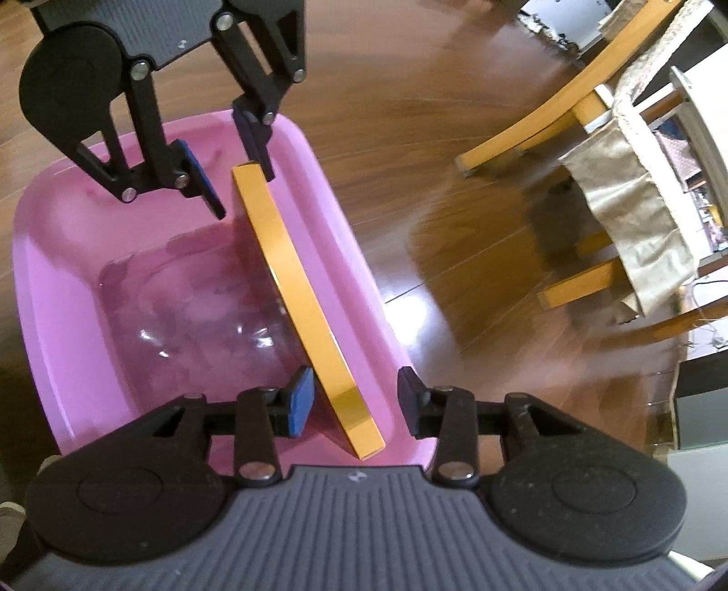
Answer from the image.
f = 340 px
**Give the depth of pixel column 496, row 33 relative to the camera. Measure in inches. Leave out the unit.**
56.1

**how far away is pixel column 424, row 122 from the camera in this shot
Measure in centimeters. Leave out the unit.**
76.5

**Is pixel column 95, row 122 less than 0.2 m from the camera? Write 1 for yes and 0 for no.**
1

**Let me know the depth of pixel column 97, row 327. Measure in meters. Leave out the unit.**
0.190

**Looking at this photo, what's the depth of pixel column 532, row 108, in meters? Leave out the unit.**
1.163

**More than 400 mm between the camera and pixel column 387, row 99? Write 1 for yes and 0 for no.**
1

